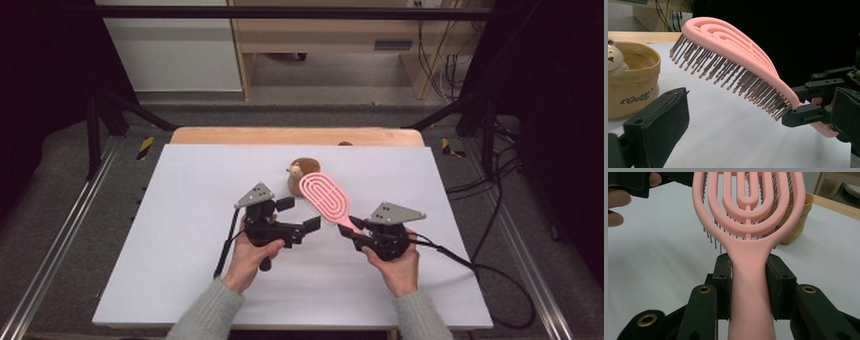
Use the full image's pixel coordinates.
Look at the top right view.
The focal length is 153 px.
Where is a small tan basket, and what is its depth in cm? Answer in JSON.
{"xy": [627, 80], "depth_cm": 17.2}
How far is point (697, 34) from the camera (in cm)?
9.3
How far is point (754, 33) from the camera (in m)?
1.32
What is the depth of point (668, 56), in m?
0.35
